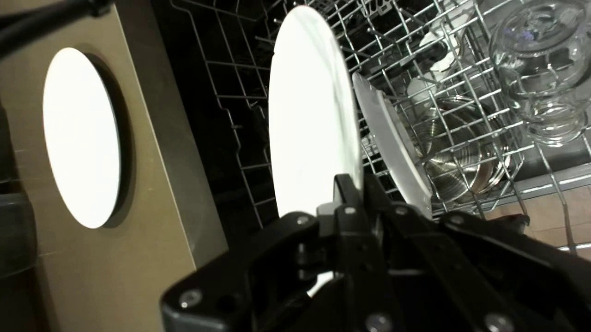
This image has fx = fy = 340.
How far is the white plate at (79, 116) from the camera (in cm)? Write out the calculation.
True size ~ 19.3 cm
Opposite edges: (65, 48), (98, 227)
Apparent size = sqrt((98 - 65)**2 + (227 - 48)**2) = 182 px
Depth = focal length * true size / apparent size = 340 * 19.3 / 182 = 36.1 cm
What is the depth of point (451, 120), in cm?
47.4
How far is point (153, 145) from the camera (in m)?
0.311
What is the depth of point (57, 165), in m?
0.412
